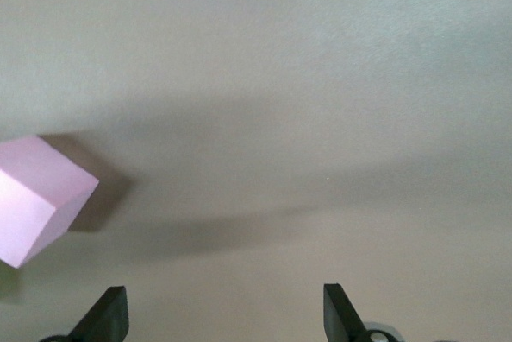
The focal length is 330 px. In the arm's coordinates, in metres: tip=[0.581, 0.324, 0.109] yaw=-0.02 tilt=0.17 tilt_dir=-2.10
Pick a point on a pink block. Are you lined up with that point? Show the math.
Pink block: at (27, 197)
Spot straight below the gripper: (245, 205)
Error right in the image ≈ -0.139 m
Error up in the image ≈ 0.025 m
Image right, in the arm's axes = (cos(yaw), sin(yaw)) = (cos(-0.02), sin(-0.02)) = (1.000, -0.020)
Image up, in the arm's axes = (-sin(yaw), cos(yaw)) = (0.020, 1.000)
Move = error right × image right + error up × image up = -0.139 × (1.000, -0.020) + 0.025 × (0.020, 1.000) = (-0.139, 0.028) m
New position = tip + move = (0.581, 0.324) + (-0.139, 0.028) = (0.442, 0.352) m
Length of the move = √((-0.139)² + 0.028²) = 0.142 m
Lined up (within 0.02 m)? 0.142 ≥ 0.02, so no
